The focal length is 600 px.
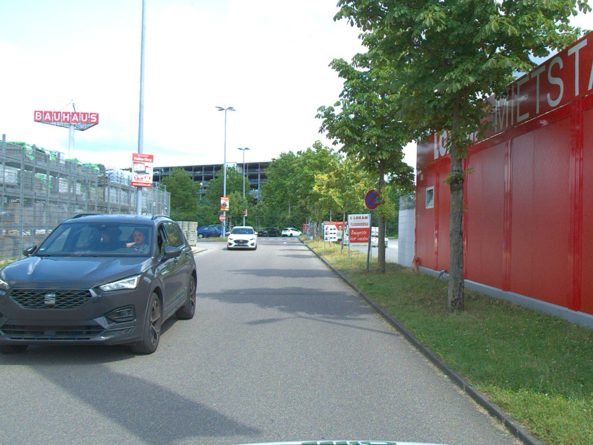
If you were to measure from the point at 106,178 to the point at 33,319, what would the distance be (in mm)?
28663

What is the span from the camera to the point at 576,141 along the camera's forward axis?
7.94 metres

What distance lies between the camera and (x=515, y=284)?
9.99m

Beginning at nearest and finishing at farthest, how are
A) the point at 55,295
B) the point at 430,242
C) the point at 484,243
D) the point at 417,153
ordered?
1. the point at 55,295
2. the point at 484,243
3. the point at 430,242
4. the point at 417,153

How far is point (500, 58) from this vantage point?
8251 mm

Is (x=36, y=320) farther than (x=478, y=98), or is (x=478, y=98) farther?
(x=478, y=98)

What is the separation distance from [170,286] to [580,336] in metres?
5.18

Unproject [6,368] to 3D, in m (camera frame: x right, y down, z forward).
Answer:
(-3.11, 1.48, 6.53)

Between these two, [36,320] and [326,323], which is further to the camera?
[326,323]

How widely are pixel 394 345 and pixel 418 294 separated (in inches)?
157

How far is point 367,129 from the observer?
53.4 feet

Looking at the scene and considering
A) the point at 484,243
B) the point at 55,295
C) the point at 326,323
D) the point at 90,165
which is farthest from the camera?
the point at 90,165

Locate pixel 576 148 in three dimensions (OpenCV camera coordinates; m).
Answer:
(3.77, -0.95, 7.94)

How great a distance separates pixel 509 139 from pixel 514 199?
40.5 inches

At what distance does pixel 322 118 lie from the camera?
16902 mm

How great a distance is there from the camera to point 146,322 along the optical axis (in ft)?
23.3

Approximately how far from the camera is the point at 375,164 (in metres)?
18.4

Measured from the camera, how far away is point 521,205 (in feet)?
32.1

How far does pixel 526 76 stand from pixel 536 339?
4.59m

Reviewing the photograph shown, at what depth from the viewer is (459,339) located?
738 cm

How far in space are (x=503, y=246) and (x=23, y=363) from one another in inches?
307

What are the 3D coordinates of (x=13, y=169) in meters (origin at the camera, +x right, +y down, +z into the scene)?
(-10.55, -1.89, 22.71)

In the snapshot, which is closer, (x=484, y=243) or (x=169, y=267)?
(x=169, y=267)
